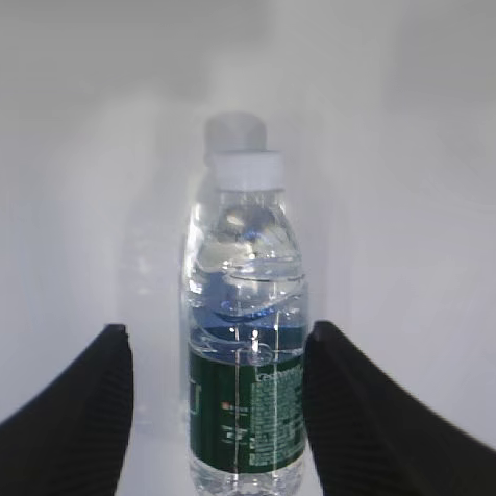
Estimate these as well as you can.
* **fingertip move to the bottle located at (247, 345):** right by 0.6 inches, down by 2.8 inches, forward by 3.5 inches
